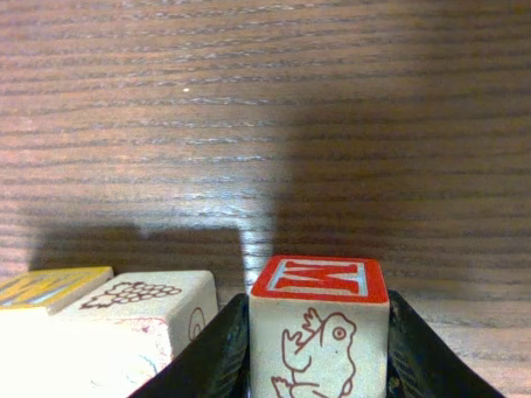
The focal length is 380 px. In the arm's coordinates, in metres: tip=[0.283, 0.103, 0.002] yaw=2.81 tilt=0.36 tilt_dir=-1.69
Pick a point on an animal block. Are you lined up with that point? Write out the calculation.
Animal block: pixel (320, 299)
Spot straight below the gripper: (309, 325)
Error right in the picture: about 0.003 m
Error up in the picture: about 0.012 m
Picture right, in the arm's axes = (cos(yaw), sin(yaw)) = (cos(2.81), sin(2.81)) = (-0.946, 0.326)
Picture up, in the arm's axes = (-sin(yaw), cos(yaw)) = (-0.326, -0.946)
Move = error right * picture right + error up * picture up = 0.003 * (-0.946, 0.326) + 0.012 * (-0.326, -0.946) = (-0.007, -0.010) m
Target = tip + move = (0.283, 0.103) + (-0.007, -0.010) = (0.276, 0.093) m
Distance to move = sqrt((-0.007)^2 + (-0.010)^2) = 0.012 m
Lined up (within 0.02 m)? 0.012 < 0.02, so yes
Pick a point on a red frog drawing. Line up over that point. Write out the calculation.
Red frog drawing: pixel (318, 361)
Spot straight below the gripper: (309, 325)
Error right in the picture: about 0.003 m
Error up in the picture: about 0.000 m
Picture right, in the arm's axes = (cos(yaw), sin(yaw)) = (cos(2.81), sin(2.81)) = (-0.946, 0.326)
Picture up, in the arm's axes = (-sin(yaw), cos(yaw)) = (-0.326, -0.946)
Move = error right * picture right + error up * picture up = 0.003 * (-0.946, 0.326) + 0.000 * (-0.326, -0.946) = (-0.003, 0.001) m
Target = tip + move = (0.283, 0.103) + (-0.003, 0.001) = (0.280, 0.104) m
Distance to move = sqrt((-0.003)^2 + 0.001^2) = 0.003 m
Lined up already (within 0.02 m)? 0.003 < 0.02, so yes
